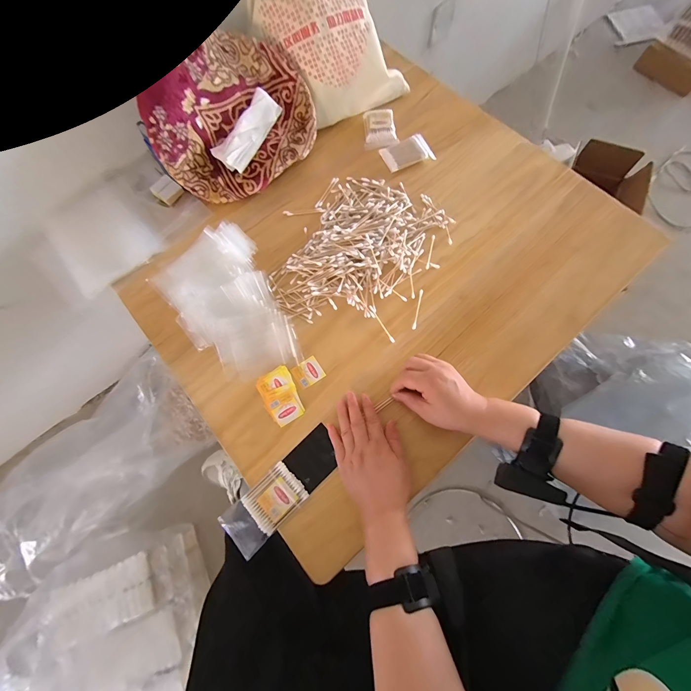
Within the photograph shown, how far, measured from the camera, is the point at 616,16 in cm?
125.9

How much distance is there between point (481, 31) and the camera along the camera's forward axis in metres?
1.022

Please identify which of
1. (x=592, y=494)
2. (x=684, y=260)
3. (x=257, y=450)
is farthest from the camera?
(x=684, y=260)

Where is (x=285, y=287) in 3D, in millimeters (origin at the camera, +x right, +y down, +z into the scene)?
(-102, -98, 512)

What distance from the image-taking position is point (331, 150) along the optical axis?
1.930 ft

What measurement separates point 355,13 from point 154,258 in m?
0.557

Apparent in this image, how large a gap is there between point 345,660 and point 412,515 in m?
0.481

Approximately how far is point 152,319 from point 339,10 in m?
0.619

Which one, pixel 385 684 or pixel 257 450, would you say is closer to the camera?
pixel 385 684

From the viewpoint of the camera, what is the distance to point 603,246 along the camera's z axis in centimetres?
51.2

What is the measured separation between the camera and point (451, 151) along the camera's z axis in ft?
1.862

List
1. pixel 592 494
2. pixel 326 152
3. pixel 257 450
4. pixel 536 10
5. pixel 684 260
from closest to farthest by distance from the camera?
pixel 592 494
pixel 257 450
pixel 326 152
pixel 536 10
pixel 684 260

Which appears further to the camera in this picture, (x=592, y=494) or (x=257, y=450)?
(x=257, y=450)

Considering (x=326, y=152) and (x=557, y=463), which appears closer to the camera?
(x=557, y=463)

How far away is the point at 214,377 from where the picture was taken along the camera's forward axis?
46.8 cm

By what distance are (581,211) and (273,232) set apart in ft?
1.801

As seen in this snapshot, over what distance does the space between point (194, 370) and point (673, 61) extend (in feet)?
6.621

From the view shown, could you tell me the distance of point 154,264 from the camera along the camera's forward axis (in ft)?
1.771

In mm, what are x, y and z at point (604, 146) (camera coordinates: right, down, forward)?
(633, -485, 737)

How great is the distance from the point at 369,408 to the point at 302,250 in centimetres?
29.6

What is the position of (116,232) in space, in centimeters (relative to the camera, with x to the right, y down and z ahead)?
(-40.7, -20.1, 53.7)

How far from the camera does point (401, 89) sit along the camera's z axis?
613mm

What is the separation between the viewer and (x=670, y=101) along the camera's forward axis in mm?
1208
